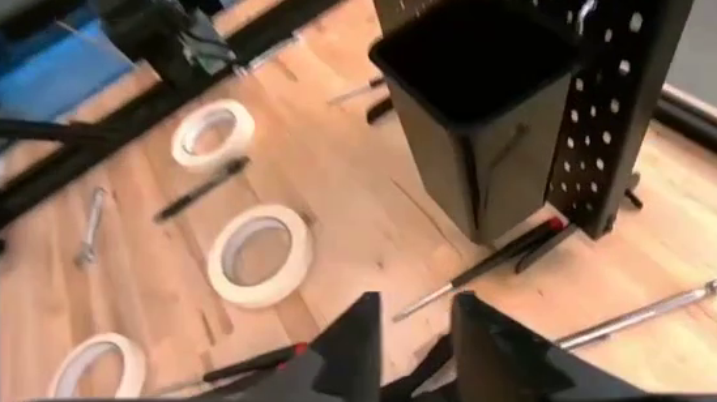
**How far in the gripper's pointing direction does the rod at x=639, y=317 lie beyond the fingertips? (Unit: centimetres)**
18.3 cm.

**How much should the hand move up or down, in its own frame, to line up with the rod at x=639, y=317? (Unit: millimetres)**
Down by 114 mm.

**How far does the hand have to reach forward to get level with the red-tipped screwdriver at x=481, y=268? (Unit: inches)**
9.6 in.

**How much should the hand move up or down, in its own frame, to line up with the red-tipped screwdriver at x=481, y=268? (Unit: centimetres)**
Down by 10.1 cm.

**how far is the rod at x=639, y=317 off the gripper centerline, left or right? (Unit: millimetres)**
Right by 189 mm.

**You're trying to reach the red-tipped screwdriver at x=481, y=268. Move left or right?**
Right.

